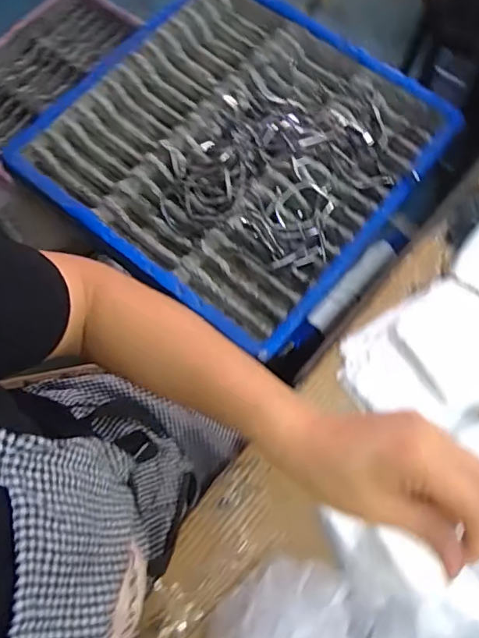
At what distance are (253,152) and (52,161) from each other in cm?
34.4

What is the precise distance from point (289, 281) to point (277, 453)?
19.71 inches

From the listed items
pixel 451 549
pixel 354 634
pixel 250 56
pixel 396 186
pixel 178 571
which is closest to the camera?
pixel 451 549

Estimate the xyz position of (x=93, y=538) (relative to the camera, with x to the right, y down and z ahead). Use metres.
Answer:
(-0.084, 0.126, 0.293)

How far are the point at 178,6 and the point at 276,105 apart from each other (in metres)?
0.29

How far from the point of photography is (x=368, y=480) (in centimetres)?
29.4

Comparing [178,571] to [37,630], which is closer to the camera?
[37,630]

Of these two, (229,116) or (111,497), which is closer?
(111,497)

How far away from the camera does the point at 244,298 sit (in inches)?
31.90

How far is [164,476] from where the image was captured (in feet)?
1.65

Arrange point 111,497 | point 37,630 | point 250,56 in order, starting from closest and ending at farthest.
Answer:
1. point 37,630
2. point 111,497
3. point 250,56

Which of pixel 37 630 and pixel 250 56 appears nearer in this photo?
pixel 37 630

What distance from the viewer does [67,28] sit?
1414 mm

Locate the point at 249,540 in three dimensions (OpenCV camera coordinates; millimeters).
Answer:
(9, 206, 477)

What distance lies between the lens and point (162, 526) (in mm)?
468

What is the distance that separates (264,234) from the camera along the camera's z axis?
78.5cm

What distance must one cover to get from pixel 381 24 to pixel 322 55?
1.00 metres

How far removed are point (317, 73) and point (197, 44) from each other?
0.794 feet

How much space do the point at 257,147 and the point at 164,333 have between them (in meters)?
0.55

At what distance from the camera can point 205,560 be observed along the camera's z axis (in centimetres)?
47.0

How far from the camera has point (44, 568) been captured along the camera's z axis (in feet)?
0.83

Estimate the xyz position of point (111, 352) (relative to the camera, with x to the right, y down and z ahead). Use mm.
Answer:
(-97, 25, 391)

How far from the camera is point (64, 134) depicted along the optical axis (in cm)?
89.7
